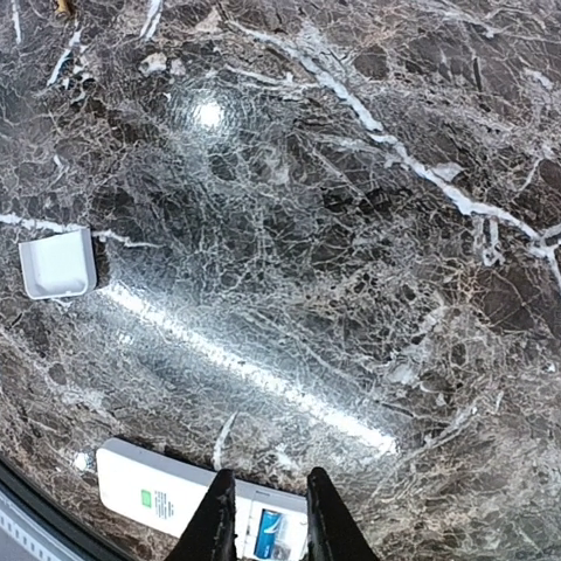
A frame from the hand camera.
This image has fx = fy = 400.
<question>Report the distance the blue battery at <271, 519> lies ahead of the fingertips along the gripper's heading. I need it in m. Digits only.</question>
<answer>0.059</answer>
